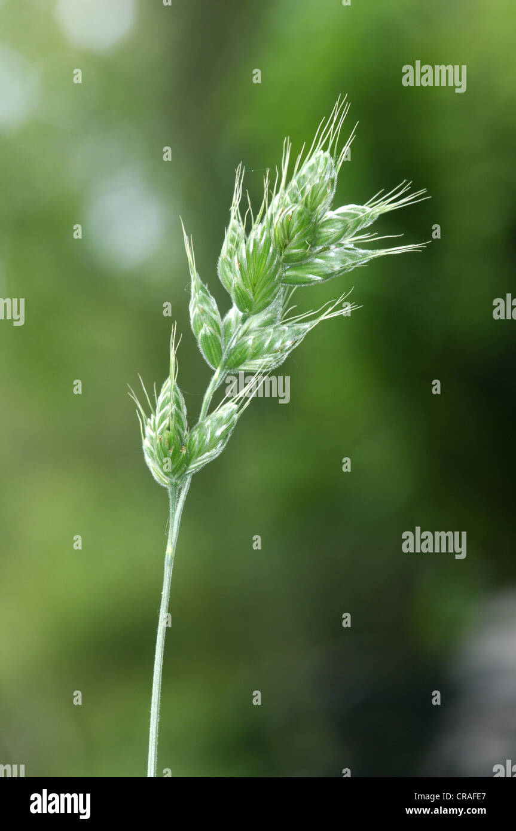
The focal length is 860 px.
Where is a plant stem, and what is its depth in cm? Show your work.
Pixel: (164, 607)
Opposite edges: (147, 773), (217, 372)
Span in pixels = sqrt((217 - 147)**2 + (773 - 372)**2) = 407 px
Physical span ~ 5.9 cm
Depth = focal length * physical span / span in pixels = 860 * 5.9 / 407 = 12.5 cm
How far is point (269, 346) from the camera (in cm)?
13.6
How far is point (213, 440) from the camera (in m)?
0.131
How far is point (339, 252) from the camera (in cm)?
14.1
